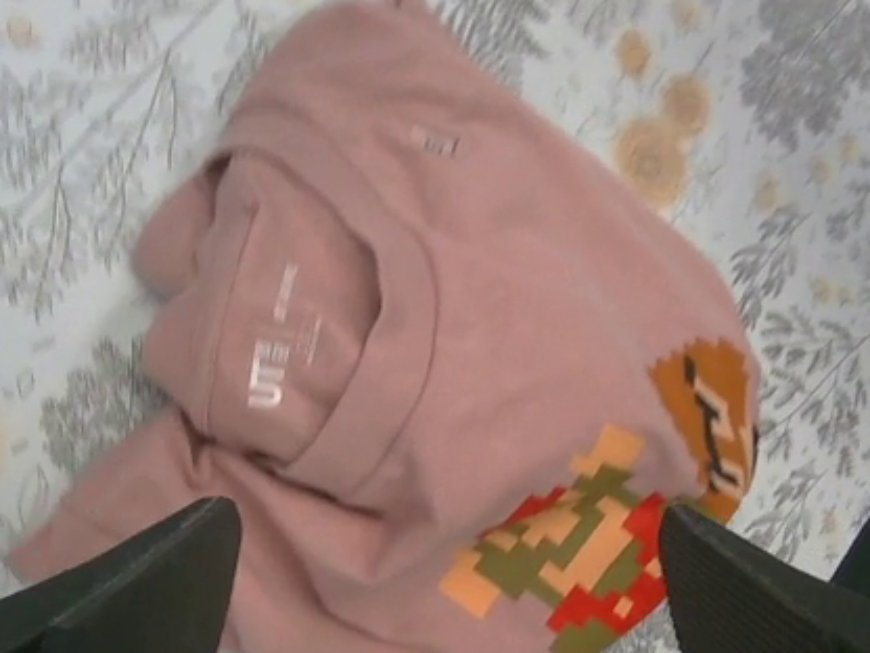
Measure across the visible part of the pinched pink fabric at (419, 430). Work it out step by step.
True size ≈ 24.4 cm
Edge pixels: (145, 231), (658, 604)
Size in pixels = √((658 − 145)² + (604 − 231)²) = 634 px
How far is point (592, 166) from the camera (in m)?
0.354
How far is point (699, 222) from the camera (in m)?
0.422
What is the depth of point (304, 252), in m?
0.270
